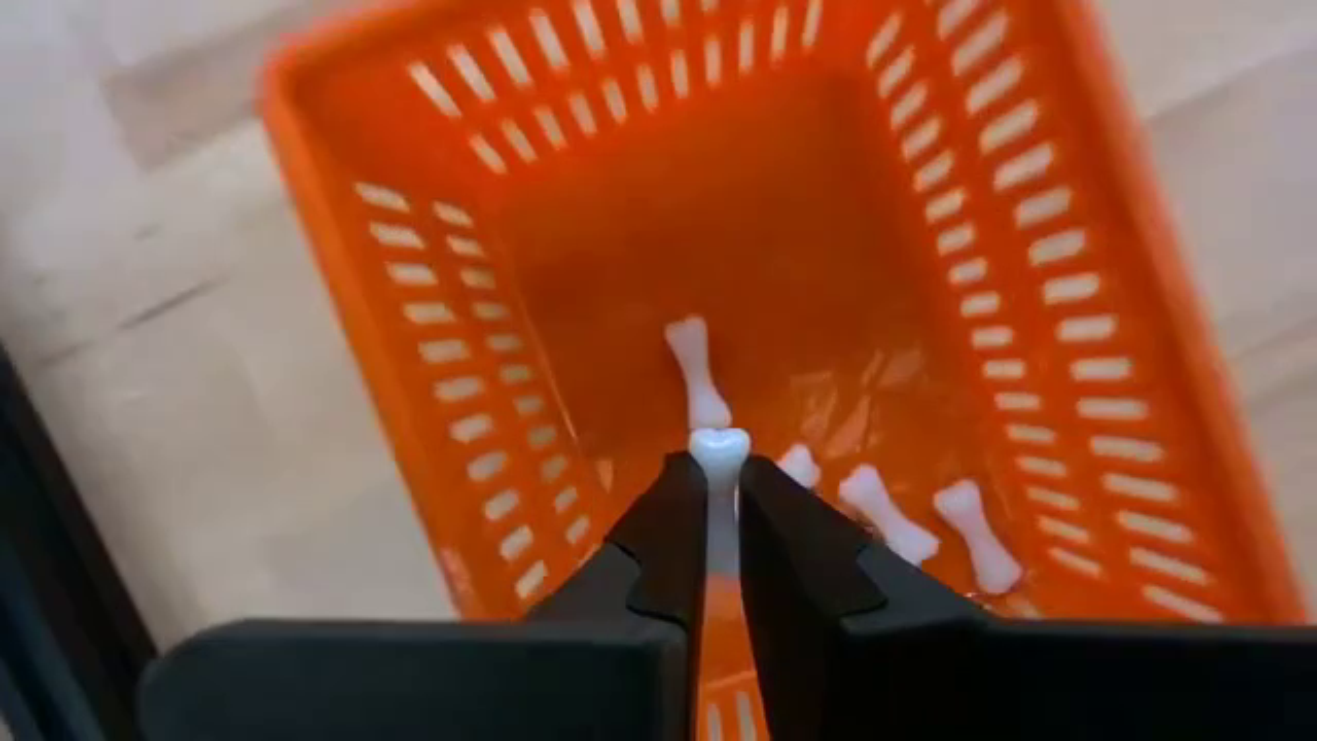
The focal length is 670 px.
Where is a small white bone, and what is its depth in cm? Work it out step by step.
Location: (871, 486)
Edges: (851, 476), (928, 556)
Apparent span = √((928 - 851)² + (556 - 476)²) = 111 px
Real span ≈ 2.4 cm
Depth = focal length · real span / apparent span = 670 · 2.4 / 111 = 14.5 cm
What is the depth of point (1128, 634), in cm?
3.5
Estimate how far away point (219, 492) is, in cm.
15.4
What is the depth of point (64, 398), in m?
0.154
